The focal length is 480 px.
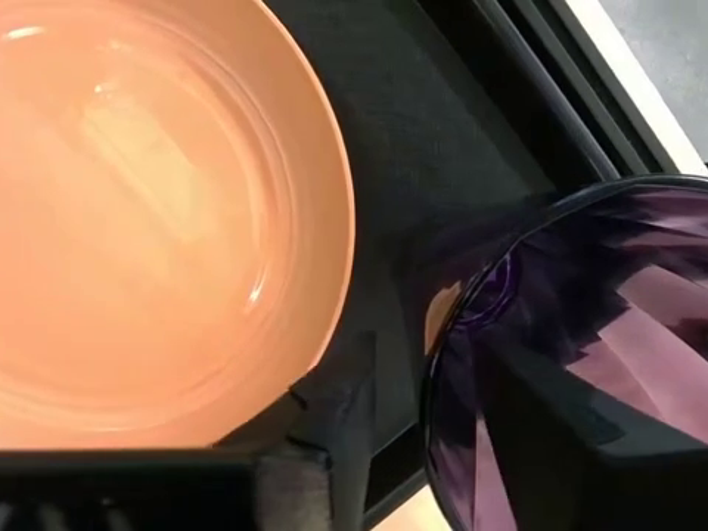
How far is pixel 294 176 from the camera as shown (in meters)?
0.222

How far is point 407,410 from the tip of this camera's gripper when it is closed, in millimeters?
166

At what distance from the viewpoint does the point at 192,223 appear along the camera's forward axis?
23.7 cm

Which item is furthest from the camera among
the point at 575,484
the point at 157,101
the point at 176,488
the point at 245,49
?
the point at 157,101

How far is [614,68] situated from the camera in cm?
22.4

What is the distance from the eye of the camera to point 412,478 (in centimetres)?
24.6

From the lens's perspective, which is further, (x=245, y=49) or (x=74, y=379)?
(x=74, y=379)

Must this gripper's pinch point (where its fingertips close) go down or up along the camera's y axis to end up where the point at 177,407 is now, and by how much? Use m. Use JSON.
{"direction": "down", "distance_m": 0.049}

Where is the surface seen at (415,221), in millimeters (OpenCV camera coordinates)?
(32, -22, 245)

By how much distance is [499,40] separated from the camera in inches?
8.55

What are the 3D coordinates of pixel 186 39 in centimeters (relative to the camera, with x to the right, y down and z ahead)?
(-7.5, -10.1, 21.8)

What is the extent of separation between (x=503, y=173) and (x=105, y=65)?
0.197m

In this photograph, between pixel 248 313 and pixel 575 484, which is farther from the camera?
pixel 248 313

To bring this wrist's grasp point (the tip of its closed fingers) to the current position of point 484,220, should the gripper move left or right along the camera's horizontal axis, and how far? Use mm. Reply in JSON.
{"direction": "right", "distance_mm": 51}

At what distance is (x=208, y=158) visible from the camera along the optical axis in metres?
0.233

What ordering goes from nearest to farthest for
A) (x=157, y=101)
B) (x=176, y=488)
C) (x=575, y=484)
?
(x=176, y=488)
(x=575, y=484)
(x=157, y=101)

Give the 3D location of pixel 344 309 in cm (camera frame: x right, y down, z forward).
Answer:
(-0.4, 2.3, 25.0)

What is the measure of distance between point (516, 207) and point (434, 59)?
3.37 inches

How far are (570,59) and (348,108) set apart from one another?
0.109 meters

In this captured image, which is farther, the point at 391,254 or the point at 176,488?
the point at 391,254

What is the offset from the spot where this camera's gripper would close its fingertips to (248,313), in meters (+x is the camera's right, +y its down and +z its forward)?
(-0.069, 0.005, 0.131)

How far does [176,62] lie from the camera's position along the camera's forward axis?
0.224 metres

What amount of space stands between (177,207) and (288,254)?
2.30 inches

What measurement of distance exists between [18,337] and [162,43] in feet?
0.516

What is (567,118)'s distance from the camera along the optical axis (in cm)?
22.3

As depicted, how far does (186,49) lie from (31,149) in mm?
87

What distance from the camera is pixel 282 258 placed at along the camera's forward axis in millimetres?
234
